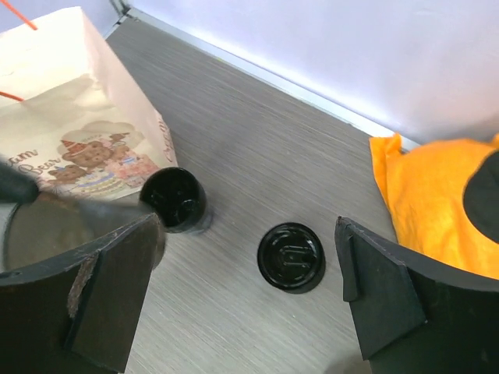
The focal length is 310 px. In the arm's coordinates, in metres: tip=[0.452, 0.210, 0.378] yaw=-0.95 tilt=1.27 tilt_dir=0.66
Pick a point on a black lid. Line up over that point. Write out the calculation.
Black lid: at (291, 260)
Where the gripper would land: (275, 280)
Gap right in the image ≈ 0.024 m
Gap up in the image ≈ 0.027 m
Image right, in the arm's axes = (cos(yaw), sin(yaw)) = (cos(-0.95), sin(-0.95)) = (0.582, -0.813)
Image up, in the arm's axes = (-sin(yaw), cos(yaw)) = (0.813, 0.582)
Move = gap right · image right + gap up · image up = 0.024 · (0.582, -0.813) + 0.027 · (0.813, 0.582) = (0.036, -0.004) m
Goal = tip + move = (0.452, 0.210) + (0.036, -0.004) = (0.488, 0.206) m
Distance to move = √(0.036² + (-0.004)²) = 0.036 m
Lined up before the move (within 0.02 m)? 0.036 ≥ 0.02, so no
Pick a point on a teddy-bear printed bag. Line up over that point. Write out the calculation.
Teddy-bear printed bag: at (86, 132)
Where the gripper would land: (275, 280)
Gap right in the image ≈ -0.230 m
Gap up in the image ≈ 0.172 m
Image right, in the arm's axes = (cos(yaw), sin(yaw)) = (cos(-0.95), sin(-0.95)) = (0.582, -0.813)
Image up, in the arm's axes = (-sin(yaw), cos(yaw)) = (0.813, 0.582)
Move = gap right · image right + gap up · image up = -0.230 · (0.582, -0.813) + 0.172 · (0.813, 0.582) = (0.006, 0.287) m
Goal = tip + move = (0.452, 0.210) + (0.006, 0.287) = (0.458, 0.497) m
Distance to move = √(0.006² + 0.287²) = 0.287 m
Lined up before the move (within 0.02 m)? 0.287 ≥ 0.02, so no
